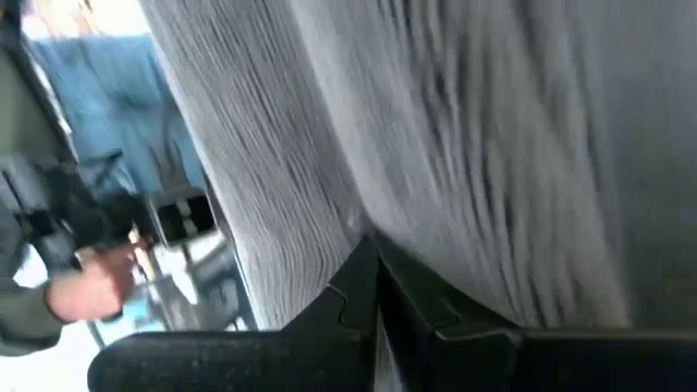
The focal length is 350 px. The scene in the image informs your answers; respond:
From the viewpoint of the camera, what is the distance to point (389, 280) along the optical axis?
0.08m

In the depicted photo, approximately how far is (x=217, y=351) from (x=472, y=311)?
0.151ft

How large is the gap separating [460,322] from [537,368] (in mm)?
25

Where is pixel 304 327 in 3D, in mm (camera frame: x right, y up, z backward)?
(-7, -21, -58)

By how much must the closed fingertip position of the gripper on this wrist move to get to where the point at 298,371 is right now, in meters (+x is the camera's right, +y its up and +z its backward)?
(-0.015, 0.001, 0.074)

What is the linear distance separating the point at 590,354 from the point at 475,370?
1.5 cm

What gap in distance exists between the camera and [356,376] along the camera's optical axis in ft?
0.12

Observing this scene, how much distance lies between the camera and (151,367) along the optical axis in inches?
1.37

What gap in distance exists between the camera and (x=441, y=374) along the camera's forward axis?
2.22 inches

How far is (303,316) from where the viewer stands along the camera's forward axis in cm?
6.1

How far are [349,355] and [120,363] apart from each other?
23 millimetres

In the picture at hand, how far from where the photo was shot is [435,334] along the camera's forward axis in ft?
0.19

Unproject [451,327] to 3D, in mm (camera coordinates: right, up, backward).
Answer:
(17, -22, -58)

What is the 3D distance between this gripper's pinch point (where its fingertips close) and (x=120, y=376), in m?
0.08

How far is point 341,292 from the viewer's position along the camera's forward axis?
7.0cm

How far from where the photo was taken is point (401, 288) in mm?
76

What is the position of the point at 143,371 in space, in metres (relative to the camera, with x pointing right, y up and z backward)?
(-0.020, -0.017, -0.035)

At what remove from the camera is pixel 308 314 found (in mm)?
62
